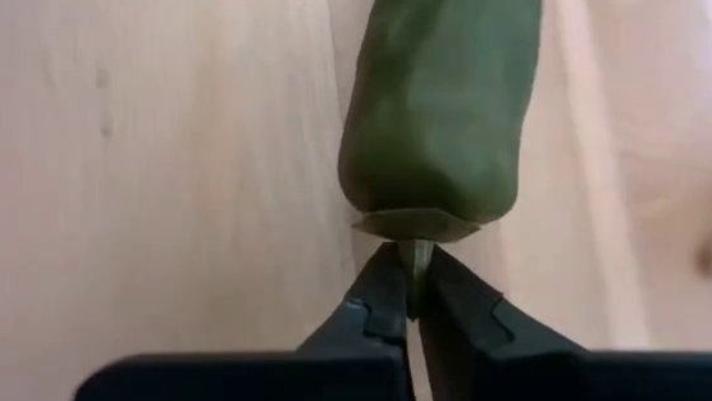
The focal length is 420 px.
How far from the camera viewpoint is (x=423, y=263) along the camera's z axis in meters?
0.092

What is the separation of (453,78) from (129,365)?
0.075m

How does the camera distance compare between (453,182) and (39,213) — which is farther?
(39,213)

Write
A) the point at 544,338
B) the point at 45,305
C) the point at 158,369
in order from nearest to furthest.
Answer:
the point at 158,369 < the point at 544,338 < the point at 45,305

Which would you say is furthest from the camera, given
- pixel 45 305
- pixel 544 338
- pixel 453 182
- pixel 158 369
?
pixel 45 305

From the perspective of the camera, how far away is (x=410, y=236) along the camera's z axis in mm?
91

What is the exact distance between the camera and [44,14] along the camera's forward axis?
0.132 metres

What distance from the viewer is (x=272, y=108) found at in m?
0.133

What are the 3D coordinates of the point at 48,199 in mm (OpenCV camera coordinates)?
(-91, 0, 124)

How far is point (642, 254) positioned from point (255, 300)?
0.124 m

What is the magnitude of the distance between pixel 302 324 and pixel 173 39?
3.89 inches

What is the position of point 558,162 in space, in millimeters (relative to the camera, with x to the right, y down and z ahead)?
(67, -13, 136)

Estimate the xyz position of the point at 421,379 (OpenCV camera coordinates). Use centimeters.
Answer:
(2.0, 5.3, 12.4)

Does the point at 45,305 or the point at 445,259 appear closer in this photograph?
the point at 445,259

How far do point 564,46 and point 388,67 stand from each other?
8.7cm

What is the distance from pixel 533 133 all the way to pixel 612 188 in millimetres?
32

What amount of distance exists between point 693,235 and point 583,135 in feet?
0.160

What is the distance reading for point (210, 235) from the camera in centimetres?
12.6

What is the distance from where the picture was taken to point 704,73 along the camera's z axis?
0.474 feet

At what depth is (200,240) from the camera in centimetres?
12.6

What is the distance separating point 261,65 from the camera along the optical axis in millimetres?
134

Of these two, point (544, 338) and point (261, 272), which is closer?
point (544, 338)

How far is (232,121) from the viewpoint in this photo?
131 millimetres
